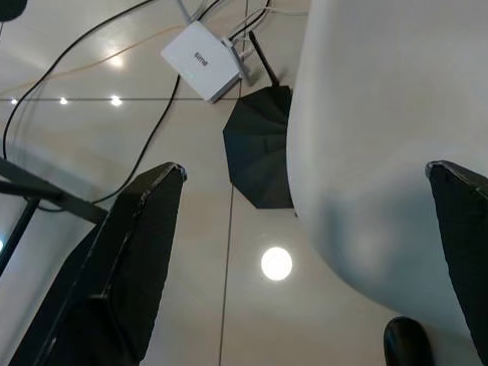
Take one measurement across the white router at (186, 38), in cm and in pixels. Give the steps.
Real size ≈ 10.3 cm
Opposite edges: (165, 58), (202, 25)
Apparent size = √((202 − 165)² + (58 − 25)²) = 50 px
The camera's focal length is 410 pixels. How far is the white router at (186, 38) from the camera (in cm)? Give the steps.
Distance from the camera = focal length × real size / apparent size = 410 × 10.3 / 50 = 84.5 cm
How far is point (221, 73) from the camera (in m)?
0.823
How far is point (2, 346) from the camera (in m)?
0.766
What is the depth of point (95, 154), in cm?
84.3
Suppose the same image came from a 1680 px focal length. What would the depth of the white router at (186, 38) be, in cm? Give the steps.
Distance from the camera = focal length × real size / apparent size = 1680 × 10.3 / 50 = 346.1 cm
